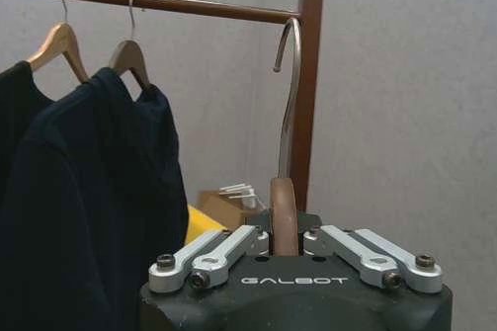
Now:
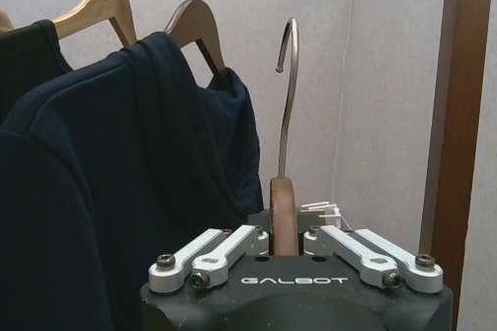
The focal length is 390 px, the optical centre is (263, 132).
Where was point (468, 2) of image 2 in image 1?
[309, 43]
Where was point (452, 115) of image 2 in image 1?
[300, 115]
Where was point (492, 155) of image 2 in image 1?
[365, 136]
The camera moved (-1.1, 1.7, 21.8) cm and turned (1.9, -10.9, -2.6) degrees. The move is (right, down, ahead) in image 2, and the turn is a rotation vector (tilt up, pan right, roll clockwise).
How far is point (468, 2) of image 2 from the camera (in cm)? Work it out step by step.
In image 1: (309, 43)
Lens distortion: small
Without the rotation = (309, 43) rotated by (-1.9, 10.9, 2.6) degrees = (390, 57)
Parallax in x = 390 − 468 = -78 px
Pixels from centre = 390 − 263 = 127 px
Depth = (focal length × move right − pixels from centre × move ahead) ÷ parallax = (390 × (-1.1) − 127 × 21.8) ÷ (-78) = (-429 − 2768.6) ÷ (-78) = -3197.6 ÷ (-78) = 41.0 cm
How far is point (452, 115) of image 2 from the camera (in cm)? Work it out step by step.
In image 1: (300, 115)
Lens distortion: small
Without the rotation = (300, 115) rotated by (-1.9, 10.9, 2.6) degrees = (378, 131)
Parallax in x = 378 − 452 = -74 px
Pixels from centre = 378 − 263 = 115 px
Depth = (focal length × move right − pixels from centre × move ahead) ÷ parallax = (390 × (-1.1) − 115 × 21.8) ÷ (-74) = (-429 − 2507) ÷ (-74) = -2936 ÷ (-74) = 39.7 cm
